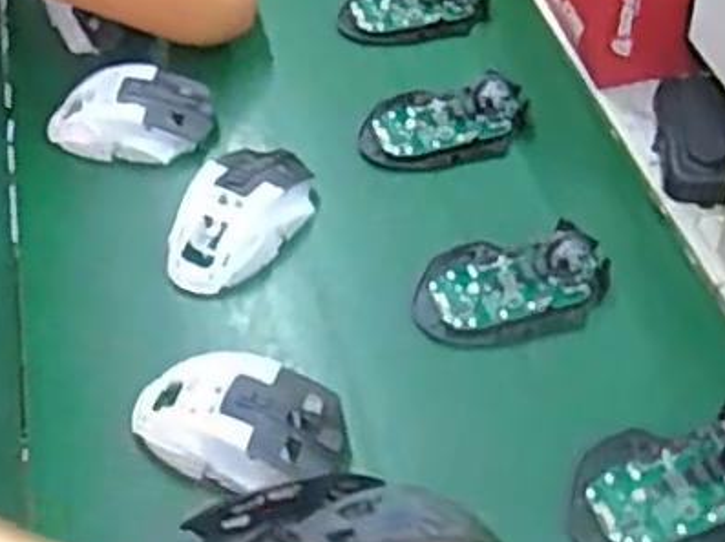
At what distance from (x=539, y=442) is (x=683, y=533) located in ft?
0.275

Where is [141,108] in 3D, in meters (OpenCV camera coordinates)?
(-0.150, -0.111, 0.745)

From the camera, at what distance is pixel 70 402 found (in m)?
0.642

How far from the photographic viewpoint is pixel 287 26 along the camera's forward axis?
2.753 ft

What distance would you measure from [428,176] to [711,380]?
224 mm

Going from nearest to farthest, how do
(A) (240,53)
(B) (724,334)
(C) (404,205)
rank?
(B) (724,334) → (C) (404,205) → (A) (240,53)

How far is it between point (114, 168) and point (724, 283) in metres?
0.401

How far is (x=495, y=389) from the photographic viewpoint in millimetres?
614

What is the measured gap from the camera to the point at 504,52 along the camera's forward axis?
0.799 metres

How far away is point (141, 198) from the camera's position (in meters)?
0.727

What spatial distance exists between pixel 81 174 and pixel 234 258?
0.150m

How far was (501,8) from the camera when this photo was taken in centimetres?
83.1

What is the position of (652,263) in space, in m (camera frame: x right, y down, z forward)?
(0.174, -0.005, 0.663)

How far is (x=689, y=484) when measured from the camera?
0.562 metres

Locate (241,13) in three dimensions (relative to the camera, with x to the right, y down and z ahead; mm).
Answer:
(-86, -184, 779)

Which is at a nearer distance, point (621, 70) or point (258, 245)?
point (258, 245)

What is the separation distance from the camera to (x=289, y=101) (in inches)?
30.65

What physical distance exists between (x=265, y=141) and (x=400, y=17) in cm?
15.5

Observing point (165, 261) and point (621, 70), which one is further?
point (621, 70)

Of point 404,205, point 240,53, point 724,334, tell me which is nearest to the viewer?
point 724,334

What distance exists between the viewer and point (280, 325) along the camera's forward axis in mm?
655

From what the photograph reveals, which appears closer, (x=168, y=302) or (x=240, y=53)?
(x=168, y=302)

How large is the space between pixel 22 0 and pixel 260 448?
451 millimetres
